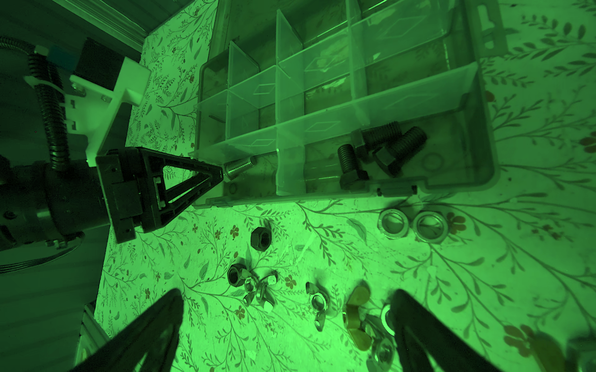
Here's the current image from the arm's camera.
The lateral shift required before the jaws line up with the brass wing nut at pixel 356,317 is sixty-two millimetres to the right.
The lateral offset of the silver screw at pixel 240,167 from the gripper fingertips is sixty millimetres to the left.
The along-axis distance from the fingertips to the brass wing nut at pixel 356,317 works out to fifty millimetres.
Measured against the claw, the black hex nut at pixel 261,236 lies left.
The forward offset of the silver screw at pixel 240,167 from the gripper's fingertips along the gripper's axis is one hundred ninety-nine millimetres.
